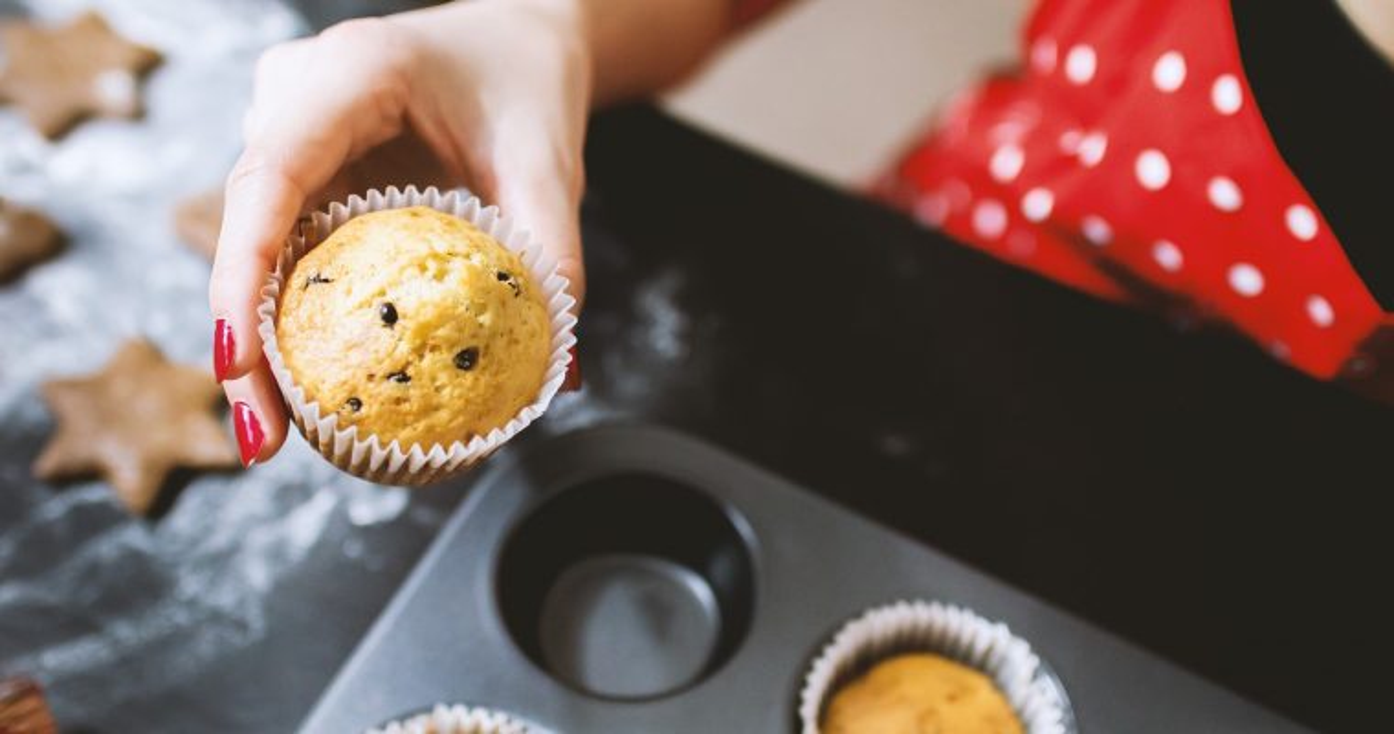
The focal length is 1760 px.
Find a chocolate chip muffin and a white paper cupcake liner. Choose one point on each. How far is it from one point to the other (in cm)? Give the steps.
Chocolate chip muffin: pixel (415, 329), depth ≈ 40.4 cm
White paper cupcake liner: pixel (371, 444), depth ≈ 40.3 cm
Difference across the image ≈ 2.8 cm
Depth difference = 40.4 − 40.3 = 0.1 cm
Total distance = √(difference across the image² + depth difference²) = √(2.8² + 0.1²) = 2.8 cm
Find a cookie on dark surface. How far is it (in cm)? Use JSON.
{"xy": [134, 424], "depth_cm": 49.0}
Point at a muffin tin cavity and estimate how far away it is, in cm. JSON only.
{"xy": [628, 586], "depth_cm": 48.2}
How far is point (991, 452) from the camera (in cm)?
50.2
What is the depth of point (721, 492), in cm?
46.9
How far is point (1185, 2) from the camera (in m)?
0.506
